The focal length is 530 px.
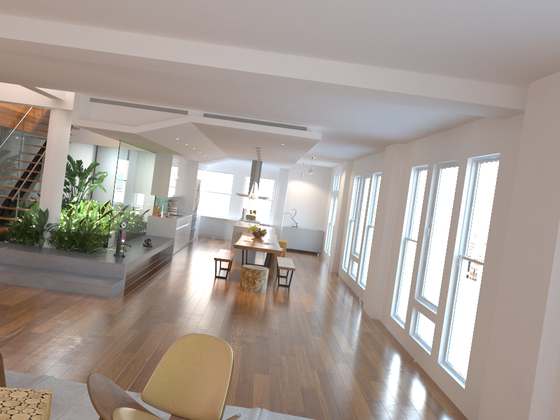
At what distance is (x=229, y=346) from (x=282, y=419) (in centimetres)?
106

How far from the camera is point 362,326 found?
7536mm

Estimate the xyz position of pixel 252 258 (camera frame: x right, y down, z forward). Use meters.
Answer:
(-0.64, 1.13, 12.41)

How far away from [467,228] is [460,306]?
80 centimetres

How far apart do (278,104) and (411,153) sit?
99.6 inches

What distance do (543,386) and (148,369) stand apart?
10.4 ft

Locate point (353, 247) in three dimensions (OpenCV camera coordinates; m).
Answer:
(1.55, 0.81, 11.29)

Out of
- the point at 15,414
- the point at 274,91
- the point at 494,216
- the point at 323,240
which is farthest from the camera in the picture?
the point at 323,240

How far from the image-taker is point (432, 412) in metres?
4.66

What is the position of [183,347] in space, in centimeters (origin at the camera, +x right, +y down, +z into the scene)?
(-63, 89, 342)

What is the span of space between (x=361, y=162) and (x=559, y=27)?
8705 millimetres

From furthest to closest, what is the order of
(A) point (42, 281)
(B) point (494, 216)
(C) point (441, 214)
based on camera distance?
(A) point (42, 281)
(C) point (441, 214)
(B) point (494, 216)

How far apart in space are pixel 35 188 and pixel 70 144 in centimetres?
154

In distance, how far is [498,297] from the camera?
4.09 meters

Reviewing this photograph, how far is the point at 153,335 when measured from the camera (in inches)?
226

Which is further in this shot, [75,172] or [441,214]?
[75,172]

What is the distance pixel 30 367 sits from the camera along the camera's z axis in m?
4.39

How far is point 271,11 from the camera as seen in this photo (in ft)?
10.5

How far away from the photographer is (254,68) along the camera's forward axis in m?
4.14

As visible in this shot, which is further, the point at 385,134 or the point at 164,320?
the point at 385,134

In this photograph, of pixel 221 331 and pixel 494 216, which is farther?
pixel 221 331

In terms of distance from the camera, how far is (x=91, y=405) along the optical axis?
12.5ft

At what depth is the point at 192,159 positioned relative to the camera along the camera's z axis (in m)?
13.2
